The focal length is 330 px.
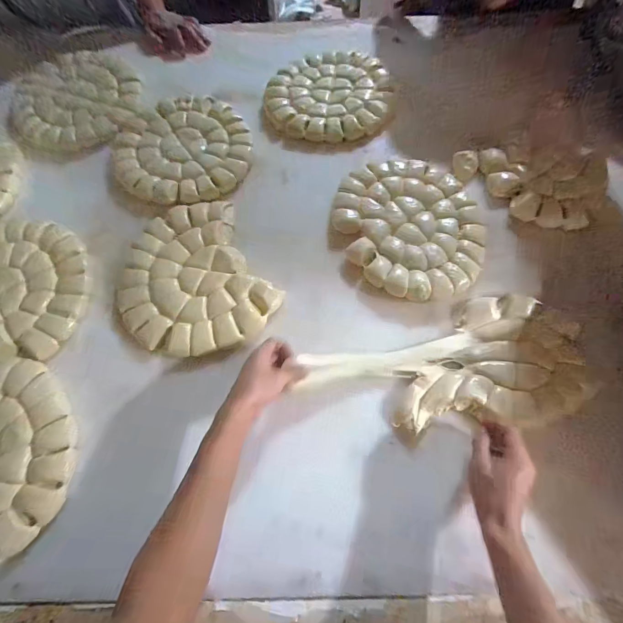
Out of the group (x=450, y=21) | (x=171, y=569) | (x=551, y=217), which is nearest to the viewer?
(x=171, y=569)

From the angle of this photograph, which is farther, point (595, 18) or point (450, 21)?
point (450, 21)

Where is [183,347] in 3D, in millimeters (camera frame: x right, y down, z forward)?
(-195, 55, 505)

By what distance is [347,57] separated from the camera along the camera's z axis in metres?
0.755

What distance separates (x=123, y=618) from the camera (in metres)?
0.308

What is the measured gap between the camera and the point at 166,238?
0.583m

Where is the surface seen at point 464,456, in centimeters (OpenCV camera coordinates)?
(20.8, 19.7, 45.2)

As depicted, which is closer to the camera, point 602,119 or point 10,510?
point 10,510

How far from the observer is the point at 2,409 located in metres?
0.468

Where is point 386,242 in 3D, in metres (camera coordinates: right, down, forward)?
(0.127, -0.117, 0.566)

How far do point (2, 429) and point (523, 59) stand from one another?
1.200 metres

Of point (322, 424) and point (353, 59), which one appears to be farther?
point (353, 59)

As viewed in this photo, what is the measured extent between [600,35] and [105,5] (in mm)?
1162

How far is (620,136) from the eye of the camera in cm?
65.0

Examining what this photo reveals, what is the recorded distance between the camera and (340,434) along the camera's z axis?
1.561 ft

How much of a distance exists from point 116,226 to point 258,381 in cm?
39.4

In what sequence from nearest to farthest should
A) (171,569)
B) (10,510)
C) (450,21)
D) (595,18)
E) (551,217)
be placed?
(171,569) < (10,510) < (551,217) < (595,18) < (450,21)

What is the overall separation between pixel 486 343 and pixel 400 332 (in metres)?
0.127

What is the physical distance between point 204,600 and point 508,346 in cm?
52.4

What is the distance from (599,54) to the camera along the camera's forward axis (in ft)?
2.184

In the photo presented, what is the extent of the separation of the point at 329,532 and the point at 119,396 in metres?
0.355

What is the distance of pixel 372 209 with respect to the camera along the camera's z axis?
0.598 meters

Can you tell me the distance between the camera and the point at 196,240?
1.901 feet
